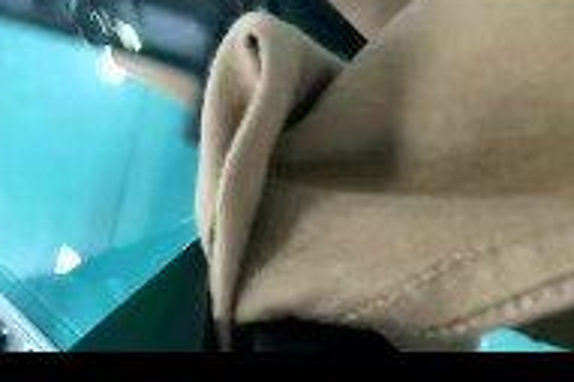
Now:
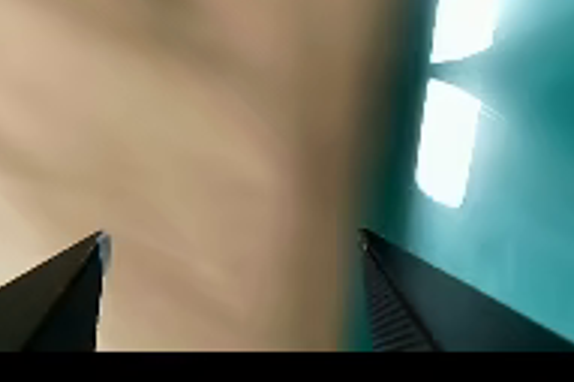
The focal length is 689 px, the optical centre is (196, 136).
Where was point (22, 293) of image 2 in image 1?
on the gripper
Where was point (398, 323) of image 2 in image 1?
on the gripper
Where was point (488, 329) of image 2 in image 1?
on the gripper
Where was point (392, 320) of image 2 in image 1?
on the gripper
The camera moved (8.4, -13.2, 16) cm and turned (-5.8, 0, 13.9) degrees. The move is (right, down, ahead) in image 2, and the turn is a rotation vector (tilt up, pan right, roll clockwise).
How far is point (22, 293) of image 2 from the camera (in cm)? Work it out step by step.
Match in image 1: it moves with the camera, so can't triangulate
Depth by eye ≈ 12.9 cm
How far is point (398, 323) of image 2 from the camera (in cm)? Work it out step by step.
Match in image 1: it moves with the camera, so can't triangulate
Depth by eye ≈ 13.8 cm
